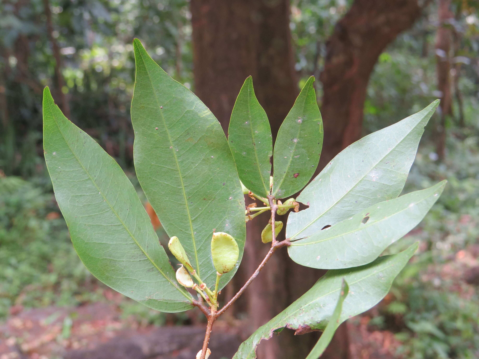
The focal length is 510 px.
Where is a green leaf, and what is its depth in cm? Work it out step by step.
Location: (185, 165)
Edge pixels: (137, 39), (227, 282)
Size in the image = sqrt((227 - 137)^2 + (282 - 39)^2) = 259 px
Actual size: about 9.0 cm
Distance = focal length * actual size / size in the image = 510 * 9.0 / 259 = 17.7 cm
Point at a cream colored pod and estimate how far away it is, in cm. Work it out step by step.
Location: (224, 252)
Edge pixels: (222, 231), (226, 272)
Size in the image = sqrt((226 - 222)^2 + (272 - 231)^2) = 41 px
Actual size: about 1.3 cm
Distance = focal length * actual size / size in the image = 510 * 1.3 / 41 = 16.2 cm
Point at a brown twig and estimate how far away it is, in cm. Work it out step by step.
Location: (253, 275)
Edge pixels: (217, 317), (285, 240)
Size in the image = sqrt((285 - 217)^2 + (317 - 240)^2) = 103 px
Actual size: about 3.4 cm
Distance = focal length * actual size / size in the image = 510 * 3.4 / 103 = 16.8 cm
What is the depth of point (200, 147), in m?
0.178
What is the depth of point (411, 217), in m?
0.156
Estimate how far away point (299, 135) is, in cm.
18.8
